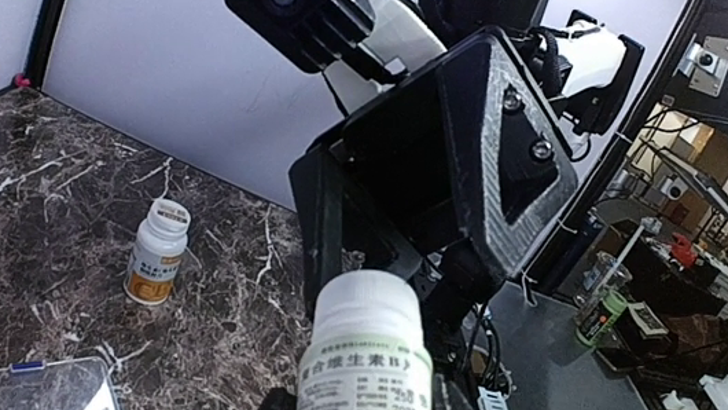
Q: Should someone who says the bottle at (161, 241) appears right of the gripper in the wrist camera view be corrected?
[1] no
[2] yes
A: 2
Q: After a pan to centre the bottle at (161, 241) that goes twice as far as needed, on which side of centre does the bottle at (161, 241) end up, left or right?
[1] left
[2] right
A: 2
